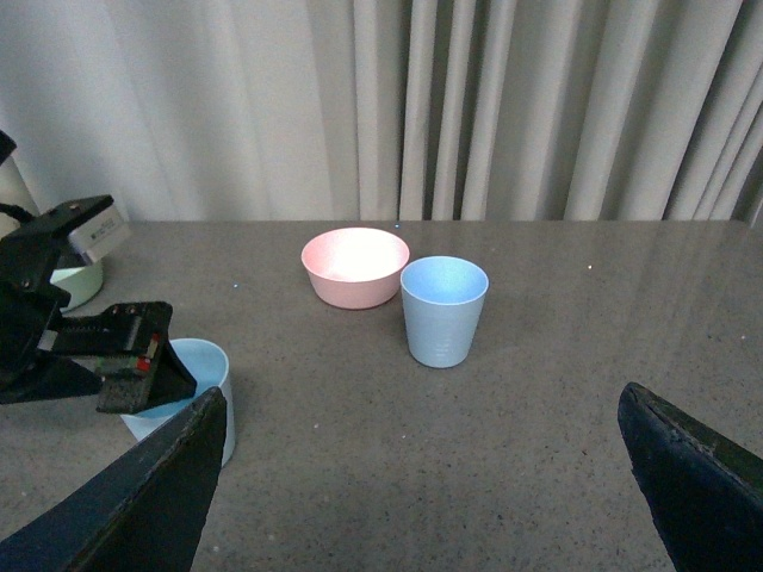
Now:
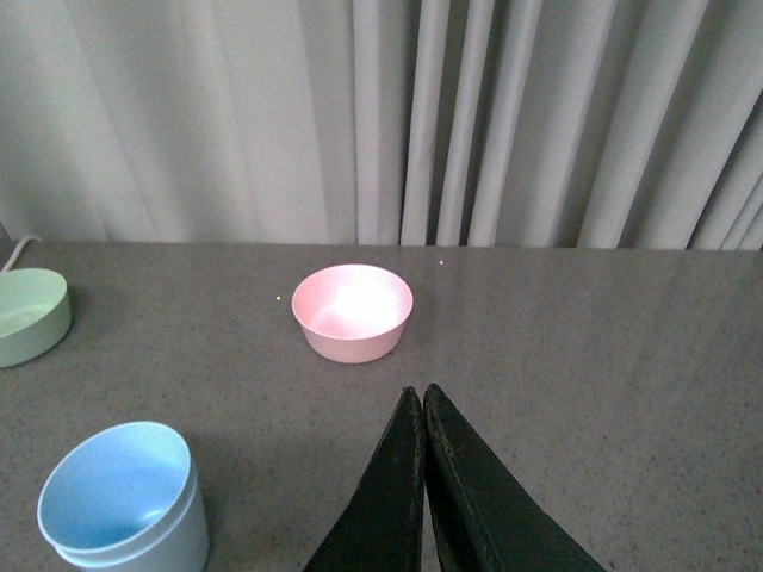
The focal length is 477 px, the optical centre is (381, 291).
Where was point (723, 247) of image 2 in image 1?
[694, 217]
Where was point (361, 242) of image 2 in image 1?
[363, 217]
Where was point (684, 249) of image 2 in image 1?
[660, 220]
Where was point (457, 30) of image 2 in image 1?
[445, 20]
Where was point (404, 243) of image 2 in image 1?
[403, 218]
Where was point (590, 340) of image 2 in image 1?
[571, 291]
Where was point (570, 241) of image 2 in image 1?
[555, 217]
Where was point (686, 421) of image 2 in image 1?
[653, 350]
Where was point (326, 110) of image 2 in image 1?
[330, 94]
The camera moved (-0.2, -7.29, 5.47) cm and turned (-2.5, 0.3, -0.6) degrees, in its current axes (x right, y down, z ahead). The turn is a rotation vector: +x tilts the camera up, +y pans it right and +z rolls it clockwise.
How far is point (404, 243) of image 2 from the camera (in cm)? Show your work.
In image 1: (403, 218)
Lens distortion: small
Without the rotation = (403, 218) rotated by (2.5, -0.3, 0.6) degrees = (402, 197)
Disparity in y = 197 - 243 = -46 px
Pixels from centre = 197 - 291 = -94 px
Depth = (focal length * move down - pixels from centre * move ahead) / disparity = (477 * (-7.29) - (-94) * 5.47) / (-46) = (-3477.33 - (-514.18)) / (-46) = -2963.15 / (-46) = 64.4 cm
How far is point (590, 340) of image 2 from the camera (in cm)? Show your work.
In image 1: (571, 291)
Lens distortion: small
Without the rotation = (571, 291) rotated by (2.5, -0.3, 0.6) degrees = (568, 272)
Disparity in y = 272 - 340 = -68 px
Pixels from centre = 272 - 291 = -19 px
Depth = (focal length * move down - pixels from centre * move ahead) / disparity = (477 * (-7.29) - (-19) * 5.47) / (-68) = (-3477.33 - (-103.93)) / (-68) = -3373.4 / (-68) = 49.6 cm
